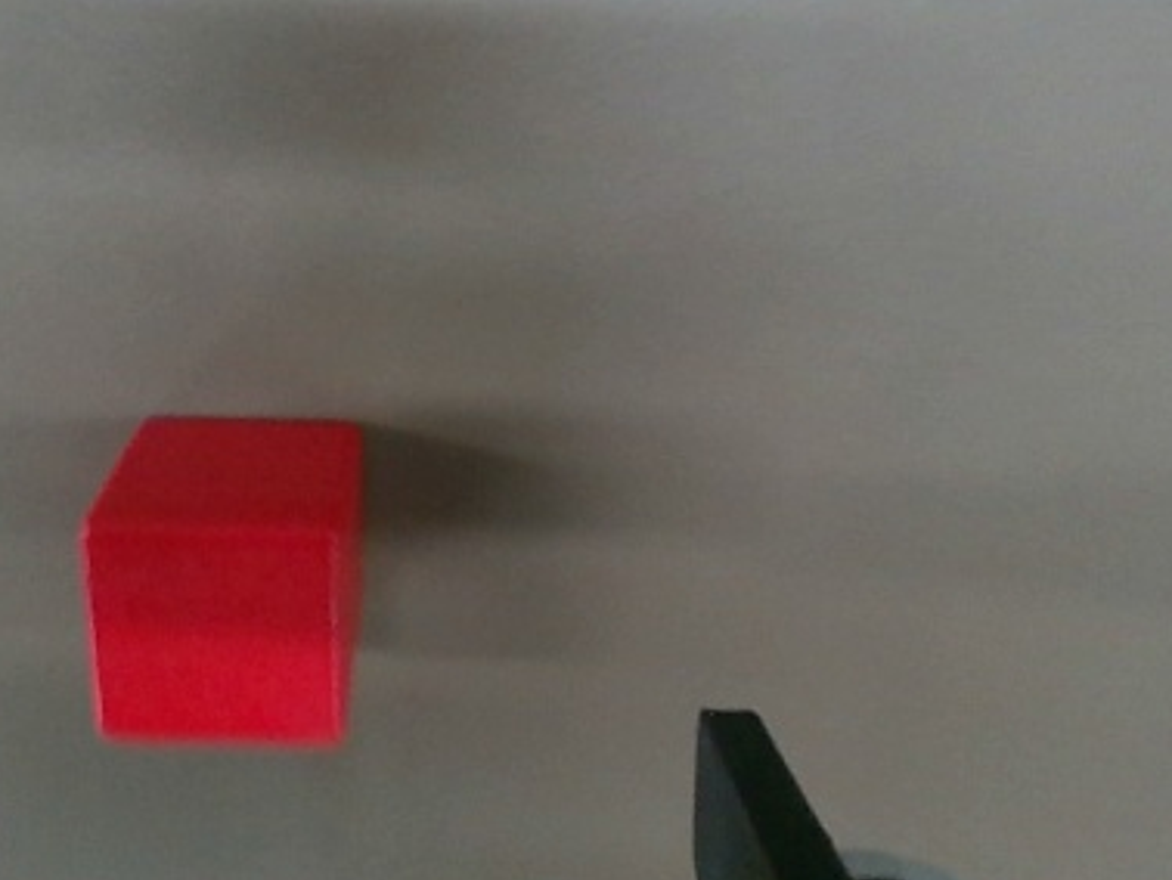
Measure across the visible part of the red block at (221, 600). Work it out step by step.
Physical span ~ 6.7 cm
Opposite edges: (221, 419), (221, 742)
Span in pixels = 742 - 419 = 323 px
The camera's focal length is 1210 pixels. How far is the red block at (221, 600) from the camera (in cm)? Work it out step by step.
Depth = focal length * physical span / span in pixels = 1210 * 6.7 / 323 = 25.1 cm
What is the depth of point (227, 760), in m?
0.304
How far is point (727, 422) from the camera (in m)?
0.271
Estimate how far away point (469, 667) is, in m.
0.293
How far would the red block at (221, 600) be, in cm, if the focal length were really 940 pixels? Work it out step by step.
Depth = focal length * physical span / span in pixels = 940 * 6.7 / 323 = 19.5 cm
